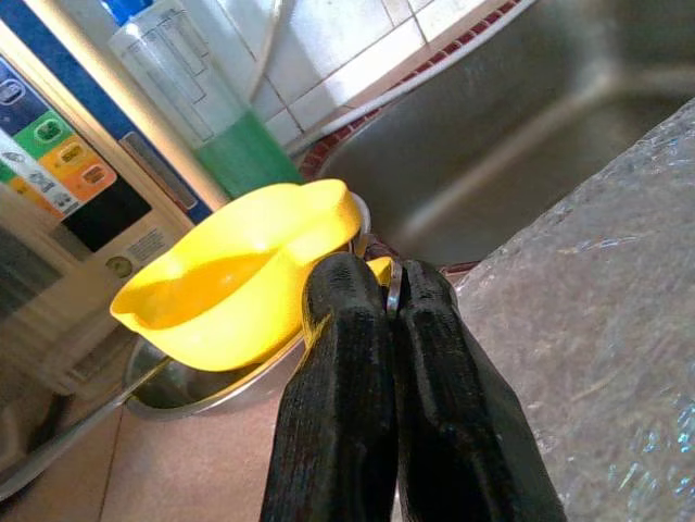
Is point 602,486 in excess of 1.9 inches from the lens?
Yes.

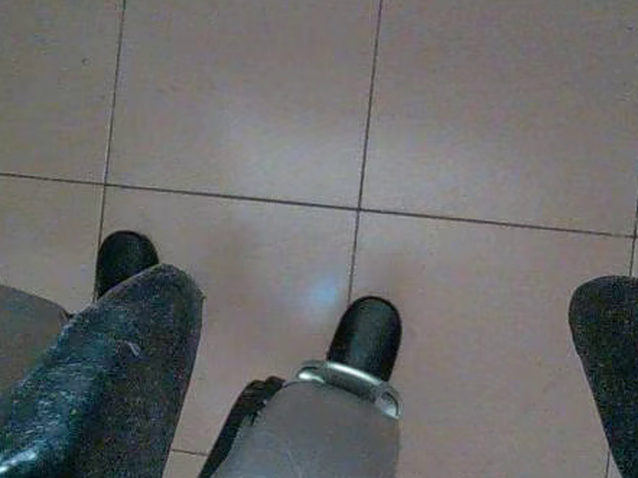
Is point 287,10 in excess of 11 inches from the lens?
Yes.

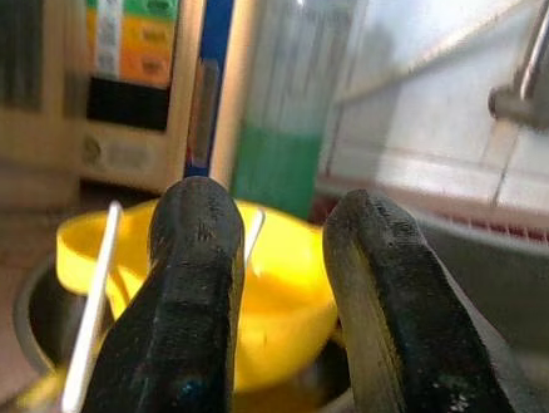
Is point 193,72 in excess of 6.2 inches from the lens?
Yes.

